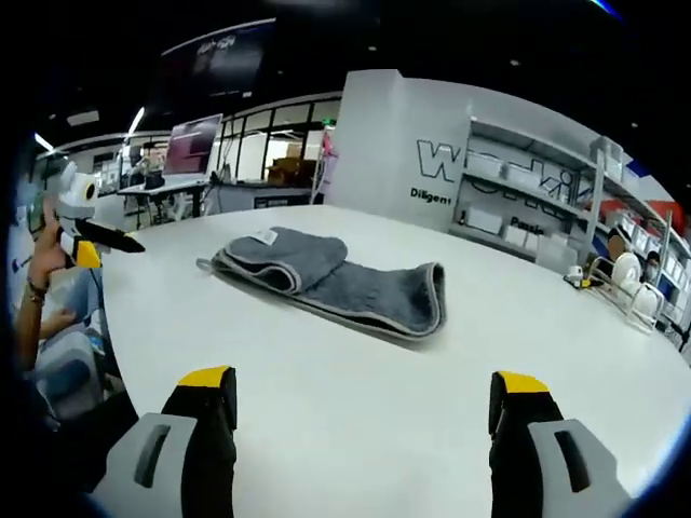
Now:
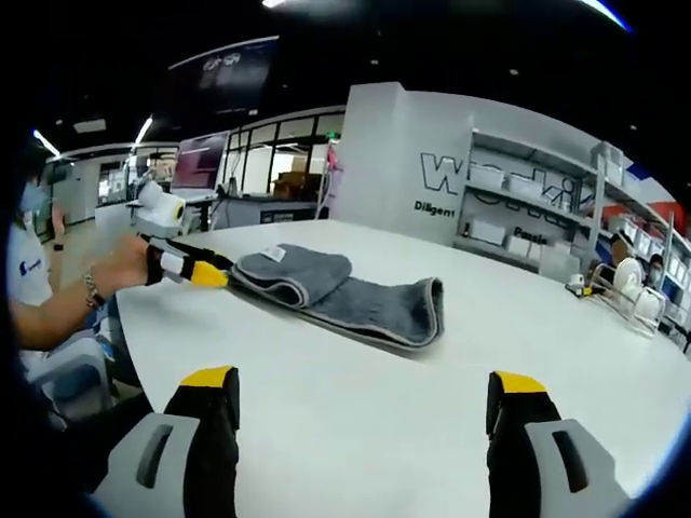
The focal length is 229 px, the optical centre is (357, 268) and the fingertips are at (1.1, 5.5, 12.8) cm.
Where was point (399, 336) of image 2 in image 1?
[399, 325]
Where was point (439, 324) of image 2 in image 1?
[442, 312]
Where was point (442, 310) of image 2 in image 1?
[444, 297]
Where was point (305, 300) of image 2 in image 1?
[297, 285]
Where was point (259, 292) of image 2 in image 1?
[249, 278]
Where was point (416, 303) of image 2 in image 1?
[416, 289]
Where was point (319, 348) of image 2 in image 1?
[314, 336]
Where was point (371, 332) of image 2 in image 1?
[370, 321]
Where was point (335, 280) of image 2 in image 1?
[329, 264]
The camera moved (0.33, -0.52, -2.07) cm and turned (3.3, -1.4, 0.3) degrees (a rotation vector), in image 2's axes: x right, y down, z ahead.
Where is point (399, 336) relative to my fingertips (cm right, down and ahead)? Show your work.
Same point in image 1: (399, 325)
Lens distortion: small
With the camera's turn undone = (399, 325) rotated by (-3.3, 1.4, -0.3) degrees = (406, 339)
Parallax in x = 406 - 399 = 7 px, too small to triangulate
Depth by eye ≈ 27.8 cm
Right of the camera ≈ 5.2 cm
Down from the camera ≈ 8.6 cm
From the fingertips = (right, down, depth) - fingertips = (5.2, 8.6, 27.8) - (1.1, 5.5, 12.8) = (4.1, 3.1, 15.0) cm
Would closing now pinch that exact spot? no
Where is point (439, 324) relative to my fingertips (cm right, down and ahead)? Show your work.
Same point in image 1: (442, 312)
Lens distortion: too large to triangulate
Depth by eye ≈ 29.6 cm
Right of the camera ≈ 11.3 cm
Down from the camera ≈ 7.7 cm
From the fingertips = (right, down, depth) - fingertips = (11.3, 7.7, 29.6) - (1.1, 5.5, 12.8) = (10.2, 2.2, 16.8) cm
Would closing now pinch that exact spot? no
